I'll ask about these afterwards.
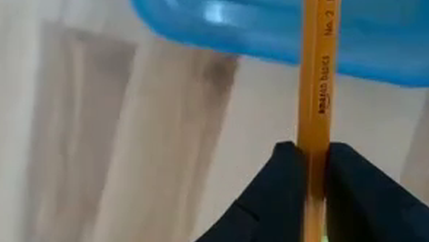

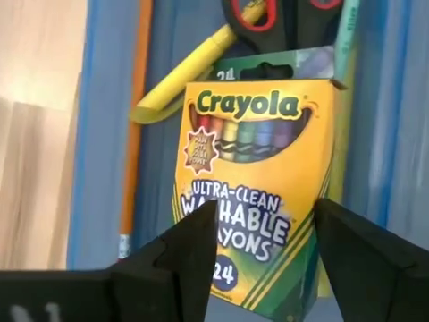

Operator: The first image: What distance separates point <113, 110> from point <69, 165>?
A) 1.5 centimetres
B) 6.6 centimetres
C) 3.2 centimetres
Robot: C
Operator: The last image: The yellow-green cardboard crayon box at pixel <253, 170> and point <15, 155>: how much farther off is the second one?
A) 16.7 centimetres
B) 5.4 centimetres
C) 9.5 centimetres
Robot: C
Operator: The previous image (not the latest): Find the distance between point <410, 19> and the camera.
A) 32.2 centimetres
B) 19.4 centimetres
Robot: B
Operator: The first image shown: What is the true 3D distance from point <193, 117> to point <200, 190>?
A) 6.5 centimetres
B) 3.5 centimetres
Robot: B
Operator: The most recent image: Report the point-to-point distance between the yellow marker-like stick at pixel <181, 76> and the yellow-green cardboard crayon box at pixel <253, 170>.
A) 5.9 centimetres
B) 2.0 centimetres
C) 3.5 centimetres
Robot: A
